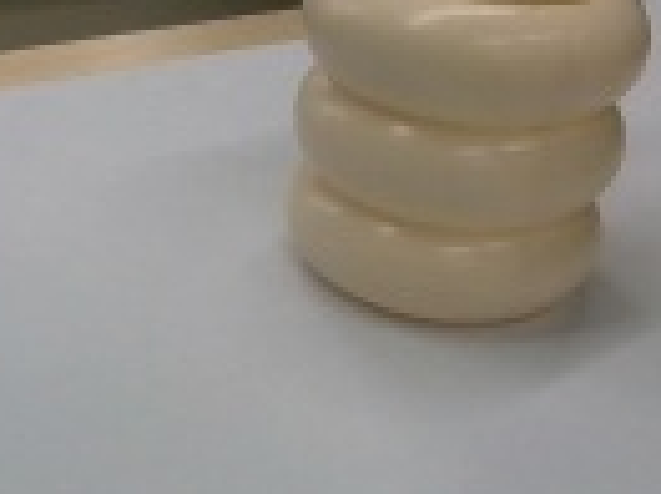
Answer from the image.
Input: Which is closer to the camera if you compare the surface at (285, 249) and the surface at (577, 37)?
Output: The surface at (577, 37)
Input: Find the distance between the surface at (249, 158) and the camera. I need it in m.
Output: 0.438 metres
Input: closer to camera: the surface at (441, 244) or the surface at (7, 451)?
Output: The surface at (7, 451)
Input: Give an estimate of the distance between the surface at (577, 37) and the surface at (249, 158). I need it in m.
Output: 0.170 metres
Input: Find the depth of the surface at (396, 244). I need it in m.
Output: 0.329 metres
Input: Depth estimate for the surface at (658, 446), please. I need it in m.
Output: 0.297 metres
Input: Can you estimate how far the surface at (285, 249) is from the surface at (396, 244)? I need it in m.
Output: 0.059 metres
